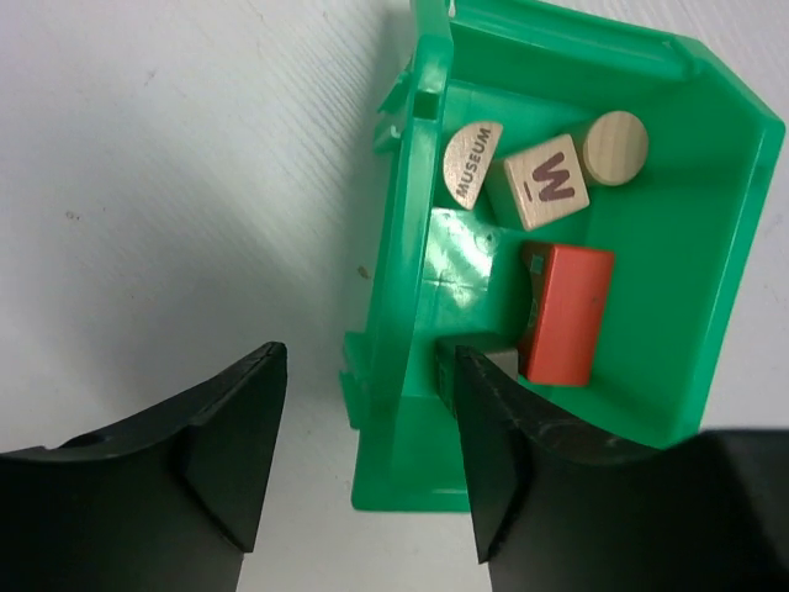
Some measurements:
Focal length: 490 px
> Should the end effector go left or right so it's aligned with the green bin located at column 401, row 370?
right
